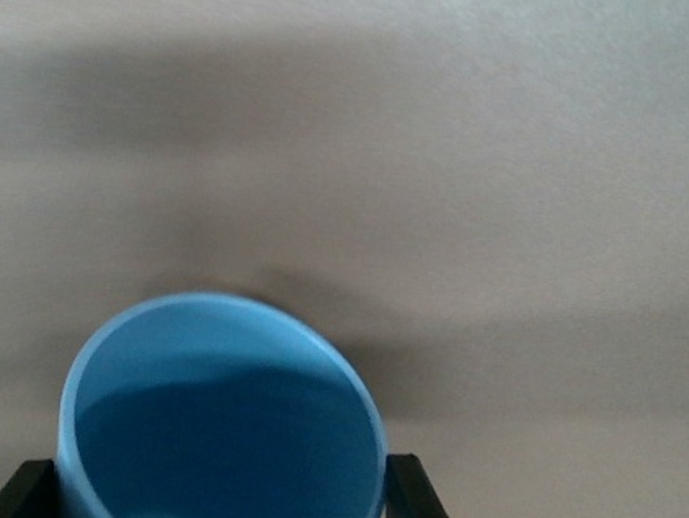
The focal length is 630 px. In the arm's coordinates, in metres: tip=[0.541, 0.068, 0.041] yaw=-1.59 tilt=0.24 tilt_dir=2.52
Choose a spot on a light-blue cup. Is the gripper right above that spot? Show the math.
Light-blue cup: at (221, 453)
Spot straight below the gripper: (222, 474)
Error right in the image ≈ -0.007 m
Error up in the image ≈ -0.016 m (measured in the arm's xy plane; from this camera angle, the point appears above the landing spot)
Image right, in the arm's axes = (cos(yaw), sin(yaw)) = (cos(-1.59), sin(-1.59)) = (-0.019, -1.000)
Image up, in the arm's axes = (-sin(yaw), cos(yaw)) = (1.000, -0.019)
Move = error right × image right + error up × image up = -0.007 × (-0.019, -1.000) + (-0.016) × (1.000, -0.019) = (-0.016, 0.007) m
New position = tip + move = (0.541, 0.068) + (-0.016, 0.007) = (0.525, 0.075) m
Length of the move = √((-0.016)² + 0.007²) = 0.017 m
Lined up (within 0.02 m)? 0.017 < 0.02, so yes
